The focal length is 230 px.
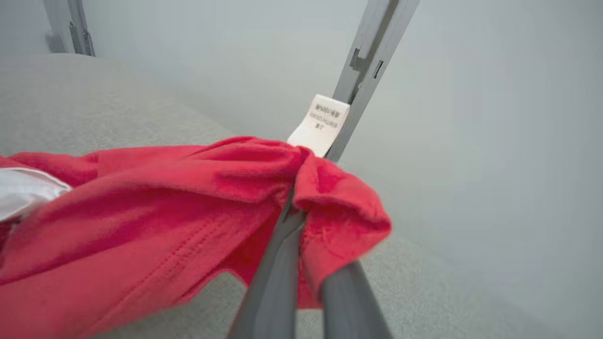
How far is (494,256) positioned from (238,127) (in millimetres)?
746

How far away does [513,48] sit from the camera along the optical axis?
36.2 centimetres

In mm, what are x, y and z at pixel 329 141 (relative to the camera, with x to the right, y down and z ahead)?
(15, -15, 130)

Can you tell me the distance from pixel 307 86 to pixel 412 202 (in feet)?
1.248

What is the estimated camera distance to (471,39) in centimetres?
38.1

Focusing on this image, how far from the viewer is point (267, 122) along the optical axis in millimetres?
649

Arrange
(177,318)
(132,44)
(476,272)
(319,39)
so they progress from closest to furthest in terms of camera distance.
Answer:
(177,318) < (319,39) < (476,272) < (132,44)

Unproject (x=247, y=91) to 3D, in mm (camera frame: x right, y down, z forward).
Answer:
(-148, -211, 631)

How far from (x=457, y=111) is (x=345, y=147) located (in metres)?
0.245

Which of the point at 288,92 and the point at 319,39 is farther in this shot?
the point at 288,92

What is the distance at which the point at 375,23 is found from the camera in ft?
1.424

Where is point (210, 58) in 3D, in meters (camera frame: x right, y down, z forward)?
(-0.249, -0.303, 0.633)

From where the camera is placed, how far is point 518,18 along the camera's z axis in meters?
0.342

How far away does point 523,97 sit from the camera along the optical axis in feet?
1.263

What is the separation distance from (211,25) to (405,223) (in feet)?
2.344

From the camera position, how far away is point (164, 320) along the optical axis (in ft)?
0.522

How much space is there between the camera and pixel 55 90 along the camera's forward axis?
31.3 cm

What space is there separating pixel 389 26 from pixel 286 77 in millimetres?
245

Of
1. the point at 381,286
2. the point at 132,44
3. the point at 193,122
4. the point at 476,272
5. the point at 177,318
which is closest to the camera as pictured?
the point at 177,318

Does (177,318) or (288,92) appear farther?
(288,92)

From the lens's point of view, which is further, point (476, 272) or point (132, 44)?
point (132, 44)

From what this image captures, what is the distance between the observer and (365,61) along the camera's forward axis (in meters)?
0.478

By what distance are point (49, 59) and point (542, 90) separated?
0.843 meters
